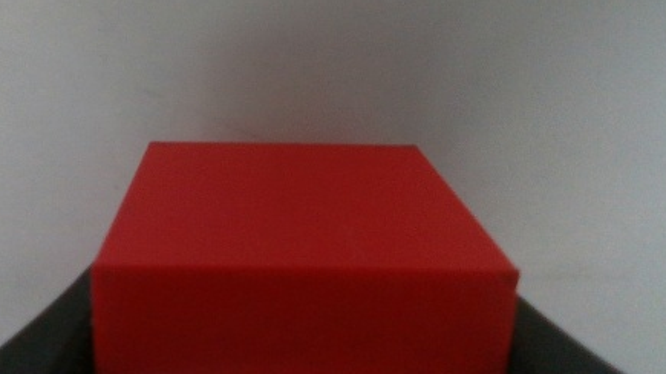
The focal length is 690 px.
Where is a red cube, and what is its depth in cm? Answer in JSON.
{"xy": [303, 276], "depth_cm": 9.1}
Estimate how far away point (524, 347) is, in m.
0.088
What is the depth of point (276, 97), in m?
0.148
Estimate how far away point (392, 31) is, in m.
0.146
